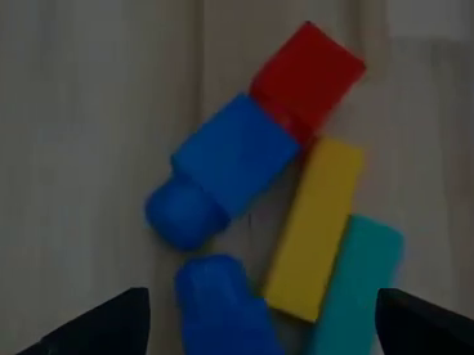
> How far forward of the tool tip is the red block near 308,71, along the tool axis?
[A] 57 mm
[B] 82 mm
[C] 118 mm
[B] 82 mm
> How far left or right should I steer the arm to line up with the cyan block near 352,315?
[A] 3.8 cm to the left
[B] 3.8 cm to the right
[B] 3.8 cm to the right
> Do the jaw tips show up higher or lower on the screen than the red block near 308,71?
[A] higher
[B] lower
[B] lower
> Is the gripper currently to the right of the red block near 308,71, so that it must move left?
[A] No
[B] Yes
[A] No
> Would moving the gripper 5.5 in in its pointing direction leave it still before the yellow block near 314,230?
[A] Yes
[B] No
[B] No
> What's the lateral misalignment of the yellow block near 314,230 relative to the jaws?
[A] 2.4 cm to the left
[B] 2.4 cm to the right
[B] 2.4 cm to the right
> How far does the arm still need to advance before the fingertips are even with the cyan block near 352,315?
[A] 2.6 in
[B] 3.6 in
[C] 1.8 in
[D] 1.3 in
[C] 1.8 in
